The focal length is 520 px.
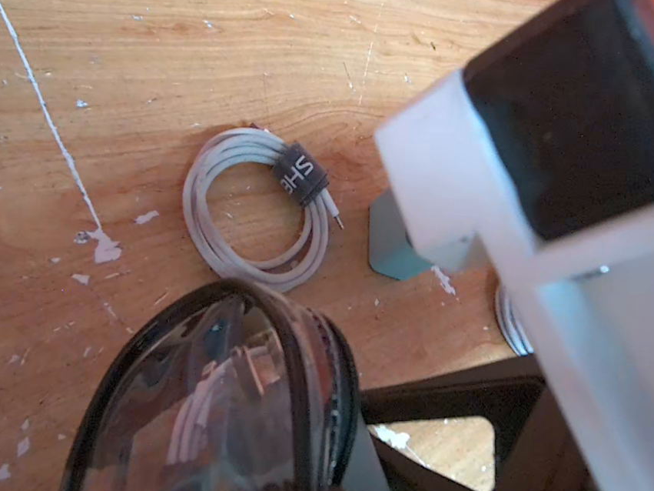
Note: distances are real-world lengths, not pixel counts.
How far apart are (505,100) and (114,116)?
18.9 cm

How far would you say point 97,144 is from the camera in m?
0.208

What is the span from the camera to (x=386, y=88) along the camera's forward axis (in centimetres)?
32.2

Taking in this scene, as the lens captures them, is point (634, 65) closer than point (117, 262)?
Yes

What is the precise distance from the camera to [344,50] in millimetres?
313

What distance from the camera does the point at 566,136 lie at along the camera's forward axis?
6.6 centimetres

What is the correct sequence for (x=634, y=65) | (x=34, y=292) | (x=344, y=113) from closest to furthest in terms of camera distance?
1. (x=634, y=65)
2. (x=34, y=292)
3. (x=344, y=113)

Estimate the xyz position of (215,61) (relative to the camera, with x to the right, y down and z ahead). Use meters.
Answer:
(-0.056, -0.088, 0.256)

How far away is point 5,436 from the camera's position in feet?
0.522

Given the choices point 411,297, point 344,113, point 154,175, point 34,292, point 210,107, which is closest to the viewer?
point 34,292

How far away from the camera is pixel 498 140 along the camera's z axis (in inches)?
2.76

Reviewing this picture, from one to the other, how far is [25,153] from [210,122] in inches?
3.17

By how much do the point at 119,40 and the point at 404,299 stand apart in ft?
0.589

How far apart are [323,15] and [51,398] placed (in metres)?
0.247

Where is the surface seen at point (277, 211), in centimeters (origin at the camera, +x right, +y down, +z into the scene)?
(-2.4, -1.6, 24.4)

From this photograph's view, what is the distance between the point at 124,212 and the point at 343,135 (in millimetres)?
130

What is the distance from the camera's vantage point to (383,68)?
1.073 ft

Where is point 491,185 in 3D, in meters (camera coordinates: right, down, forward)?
(0.022, -0.008, 0.071)

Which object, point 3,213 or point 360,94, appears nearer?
point 3,213

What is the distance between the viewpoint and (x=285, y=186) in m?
0.243

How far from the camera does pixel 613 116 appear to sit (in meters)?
0.064

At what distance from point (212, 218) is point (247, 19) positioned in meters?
0.118

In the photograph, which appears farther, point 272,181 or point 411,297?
point 411,297
